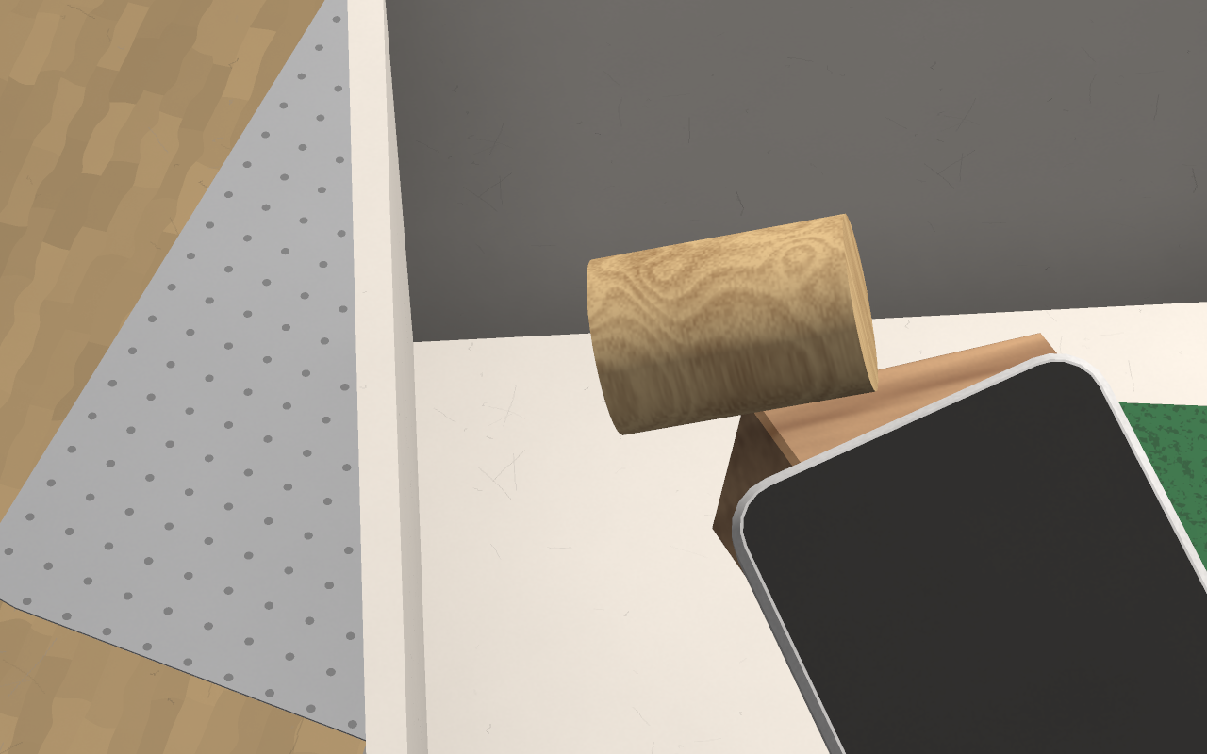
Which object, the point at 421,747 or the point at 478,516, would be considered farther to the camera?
the point at 478,516

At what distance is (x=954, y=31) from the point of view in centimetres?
67.6

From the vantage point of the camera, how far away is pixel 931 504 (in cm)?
61.1

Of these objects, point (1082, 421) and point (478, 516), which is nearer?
point (1082, 421)

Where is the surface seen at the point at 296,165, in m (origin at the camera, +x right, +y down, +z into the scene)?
(-0.065, -0.045, 0.777)

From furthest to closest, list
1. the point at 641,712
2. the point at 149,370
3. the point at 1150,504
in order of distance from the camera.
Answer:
1. the point at 149,370
2. the point at 641,712
3. the point at 1150,504

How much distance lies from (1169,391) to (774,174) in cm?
9.6

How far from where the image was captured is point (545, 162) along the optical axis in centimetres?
70.1

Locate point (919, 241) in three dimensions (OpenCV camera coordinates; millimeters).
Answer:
(63, -27, 728)

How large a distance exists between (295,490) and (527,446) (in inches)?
1.85

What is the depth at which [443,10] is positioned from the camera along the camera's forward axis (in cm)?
66.3

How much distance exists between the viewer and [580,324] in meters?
0.74

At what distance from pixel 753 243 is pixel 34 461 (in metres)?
0.88

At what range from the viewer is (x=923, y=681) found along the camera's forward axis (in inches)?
23.70

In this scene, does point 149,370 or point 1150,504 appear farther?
point 149,370

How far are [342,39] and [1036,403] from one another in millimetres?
236

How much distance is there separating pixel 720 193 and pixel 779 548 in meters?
0.12

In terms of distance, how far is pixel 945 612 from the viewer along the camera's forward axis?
60.5 centimetres

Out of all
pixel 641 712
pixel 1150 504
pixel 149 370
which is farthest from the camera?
pixel 149 370

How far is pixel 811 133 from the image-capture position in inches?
27.49

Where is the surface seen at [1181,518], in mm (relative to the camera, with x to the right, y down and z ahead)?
(108, 26, 682)

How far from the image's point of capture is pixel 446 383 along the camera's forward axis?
0.74 m

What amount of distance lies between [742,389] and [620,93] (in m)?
0.09
